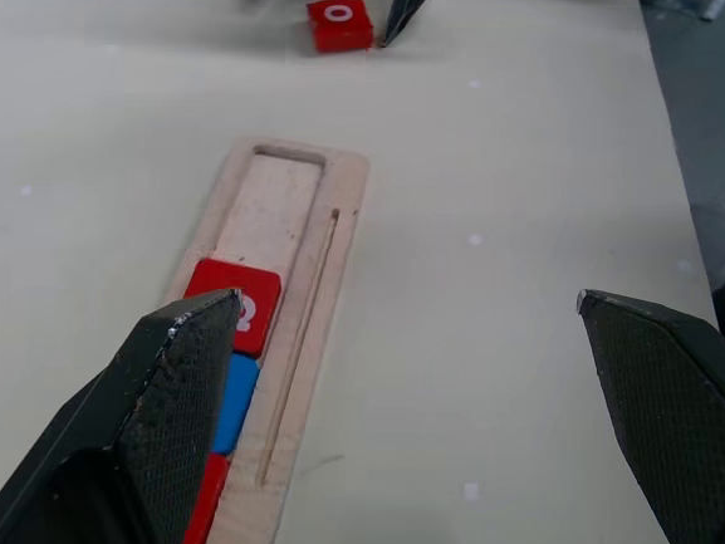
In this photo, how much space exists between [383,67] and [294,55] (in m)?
0.045

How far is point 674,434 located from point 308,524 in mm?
109

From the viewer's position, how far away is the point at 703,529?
0.066m

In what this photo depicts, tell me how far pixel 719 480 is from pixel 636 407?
0.020m

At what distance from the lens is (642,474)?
0.080 metres

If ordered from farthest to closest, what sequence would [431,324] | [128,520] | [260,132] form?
[260,132] → [431,324] → [128,520]

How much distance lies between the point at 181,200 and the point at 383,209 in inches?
3.24

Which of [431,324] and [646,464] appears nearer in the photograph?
[646,464]

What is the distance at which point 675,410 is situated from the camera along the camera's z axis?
72 millimetres

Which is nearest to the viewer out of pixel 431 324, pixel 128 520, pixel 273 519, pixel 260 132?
pixel 128 520

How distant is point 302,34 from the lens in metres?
0.257

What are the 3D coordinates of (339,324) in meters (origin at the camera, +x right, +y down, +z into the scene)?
(-0.008, 0.019, 0.178)

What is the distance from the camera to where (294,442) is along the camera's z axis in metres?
0.155

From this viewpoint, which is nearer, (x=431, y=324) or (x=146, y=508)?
(x=146, y=508)

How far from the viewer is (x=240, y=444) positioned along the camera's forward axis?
153mm

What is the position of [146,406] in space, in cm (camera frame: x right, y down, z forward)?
(-2.8, 1.7, 6.4)

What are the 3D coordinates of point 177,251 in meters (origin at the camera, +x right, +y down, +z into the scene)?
(-0.070, -0.008, 0.189)

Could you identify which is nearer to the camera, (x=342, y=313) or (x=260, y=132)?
(x=342, y=313)

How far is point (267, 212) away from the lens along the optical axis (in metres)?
0.199

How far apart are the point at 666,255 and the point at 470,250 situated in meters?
0.082

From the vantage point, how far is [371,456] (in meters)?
0.156

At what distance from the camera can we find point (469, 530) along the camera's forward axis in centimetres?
14.6

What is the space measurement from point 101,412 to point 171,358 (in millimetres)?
12
